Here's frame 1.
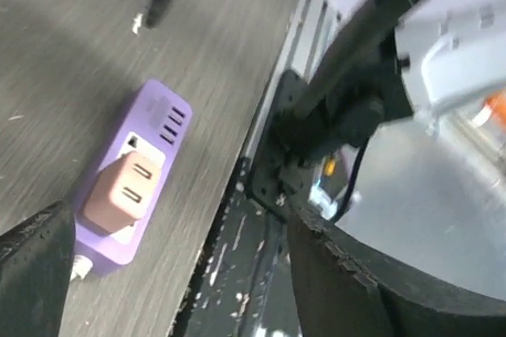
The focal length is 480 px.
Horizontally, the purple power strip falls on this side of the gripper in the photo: left
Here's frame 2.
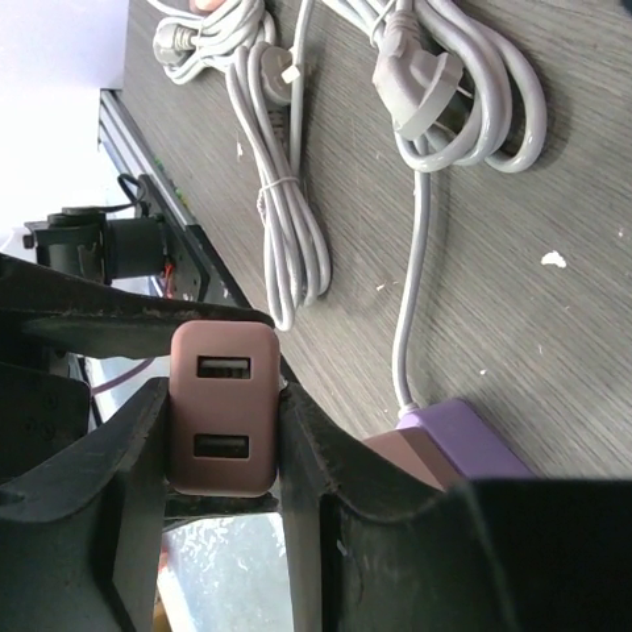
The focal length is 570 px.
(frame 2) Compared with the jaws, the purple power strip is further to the right in the image.
